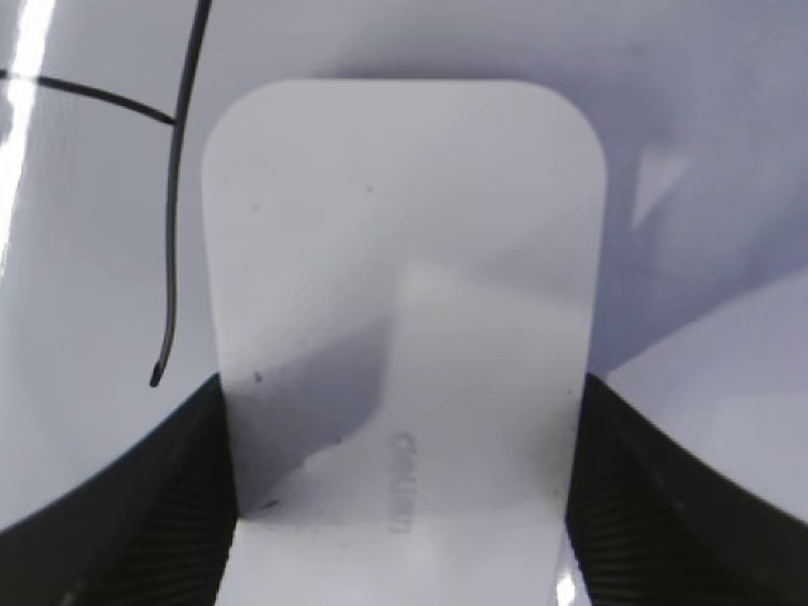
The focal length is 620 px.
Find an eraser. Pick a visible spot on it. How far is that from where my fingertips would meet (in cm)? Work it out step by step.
Where the fingertips would meet: at (401, 409), depth ≈ 12.1 cm
Eraser: at (404, 292), depth ≈ 9.9 cm
Forward = object depth - fingertip depth = 9.9 - 12.1 = -2.2 cm
Right of the fingertips ≈ 0.1 cm
Down from the fingertips ≈ -2.3 cm
Distance = sqrt(forward^2 + right^2 + down^2) = sqrt((-2.2)^2 + 0.1^2 + (-2.3)^2) = 3.2 cm
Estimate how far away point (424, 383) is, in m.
0.103
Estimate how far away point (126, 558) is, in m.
0.069
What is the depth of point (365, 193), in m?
0.095
